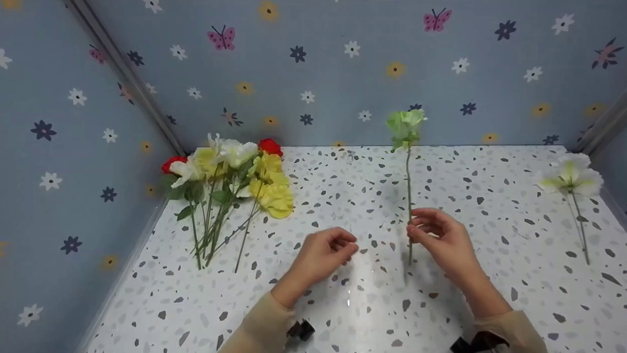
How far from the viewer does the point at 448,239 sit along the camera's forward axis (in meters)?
0.44

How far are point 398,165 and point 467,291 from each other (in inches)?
15.44

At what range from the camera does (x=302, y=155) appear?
80.5 cm

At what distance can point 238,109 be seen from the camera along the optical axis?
0.76 metres

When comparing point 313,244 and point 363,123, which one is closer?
point 313,244

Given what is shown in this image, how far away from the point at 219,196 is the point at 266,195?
13.2cm

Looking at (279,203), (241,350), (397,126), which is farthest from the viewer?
(279,203)

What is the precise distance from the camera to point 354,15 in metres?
0.55

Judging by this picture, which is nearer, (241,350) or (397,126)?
(241,350)

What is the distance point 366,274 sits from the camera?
553 mm

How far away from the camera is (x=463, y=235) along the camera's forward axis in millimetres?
436

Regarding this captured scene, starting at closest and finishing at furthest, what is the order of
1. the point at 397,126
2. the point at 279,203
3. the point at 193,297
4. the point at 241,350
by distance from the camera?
1. the point at 241,350
2. the point at 397,126
3. the point at 193,297
4. the point at 279,203

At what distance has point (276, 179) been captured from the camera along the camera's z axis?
69.5cm

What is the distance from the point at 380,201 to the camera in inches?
26.30

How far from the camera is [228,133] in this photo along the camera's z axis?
0.82 m

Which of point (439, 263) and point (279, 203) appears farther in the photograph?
point (279, 203)

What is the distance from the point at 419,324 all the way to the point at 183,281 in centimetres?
50.1

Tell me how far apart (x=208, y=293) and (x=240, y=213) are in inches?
7.99

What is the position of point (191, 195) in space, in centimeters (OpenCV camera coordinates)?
(-33.6, 5.3, 73.5)

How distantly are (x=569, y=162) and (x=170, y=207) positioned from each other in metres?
1.00

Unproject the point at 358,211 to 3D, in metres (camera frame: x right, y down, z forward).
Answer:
(0.114, 0.087, 0.657)

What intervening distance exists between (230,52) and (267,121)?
0.662ft

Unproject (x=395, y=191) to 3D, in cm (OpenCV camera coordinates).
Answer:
(21.5, 3.9, 68.2)
